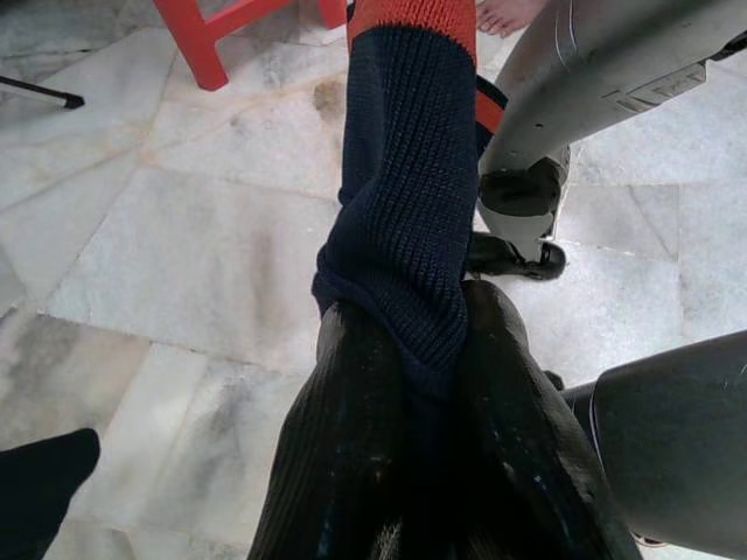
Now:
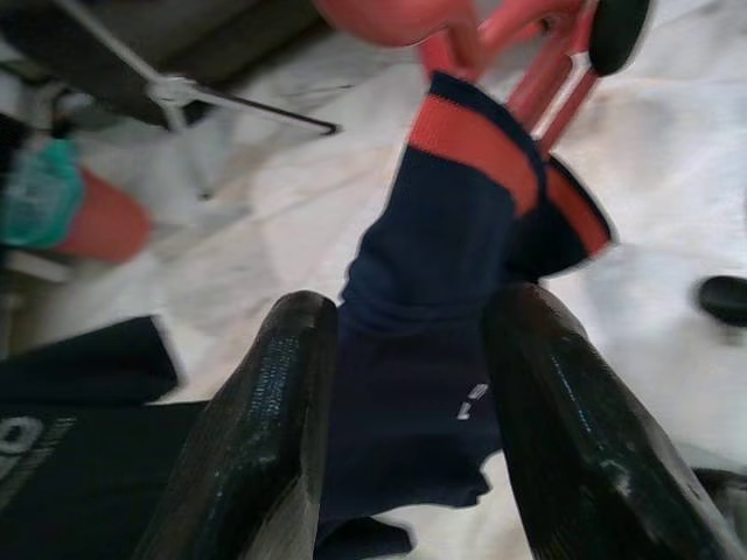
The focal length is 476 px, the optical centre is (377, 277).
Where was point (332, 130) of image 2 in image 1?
[72, 102]
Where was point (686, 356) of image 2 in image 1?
hidden
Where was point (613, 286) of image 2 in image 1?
hidden
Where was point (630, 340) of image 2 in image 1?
hidden
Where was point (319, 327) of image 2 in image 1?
on the gripper
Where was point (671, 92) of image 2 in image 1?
hidden
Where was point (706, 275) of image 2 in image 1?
hidden
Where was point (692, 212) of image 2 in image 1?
hidden
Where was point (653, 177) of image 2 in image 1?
hidden
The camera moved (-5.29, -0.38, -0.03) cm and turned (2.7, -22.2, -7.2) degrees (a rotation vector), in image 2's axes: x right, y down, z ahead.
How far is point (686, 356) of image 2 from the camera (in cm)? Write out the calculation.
Same point in image 1: hidden, so can't triangulate
Estimated depth ≈ 68.1 cm
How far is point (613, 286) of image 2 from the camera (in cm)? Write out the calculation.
Same point in image 1: hidden, so can't triangulate
Estimated depth ≈ 74.9 cm
